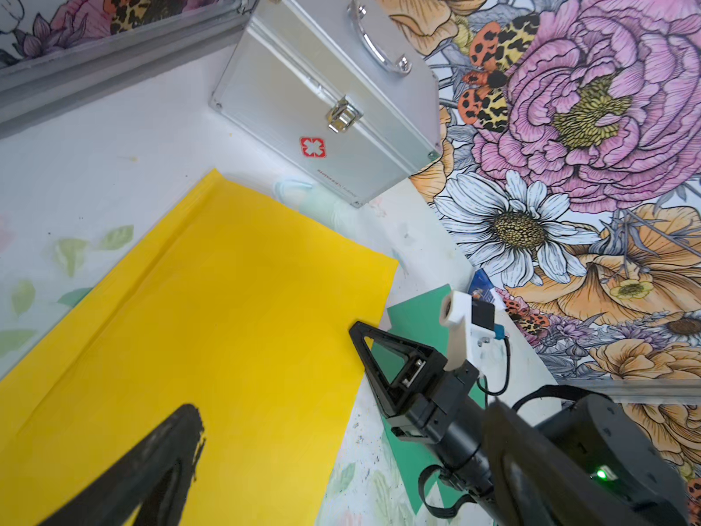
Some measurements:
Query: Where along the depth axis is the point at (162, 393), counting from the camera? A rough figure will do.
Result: 0.23 m
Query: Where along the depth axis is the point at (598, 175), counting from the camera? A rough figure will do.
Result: 0.50 m
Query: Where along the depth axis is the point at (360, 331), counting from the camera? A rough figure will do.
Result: 0.29 m
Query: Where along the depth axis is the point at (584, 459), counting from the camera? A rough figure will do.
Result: 0.19 m
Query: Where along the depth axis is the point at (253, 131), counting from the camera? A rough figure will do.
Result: 0.37 m
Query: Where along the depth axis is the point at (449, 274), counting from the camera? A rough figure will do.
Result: 0.63 m
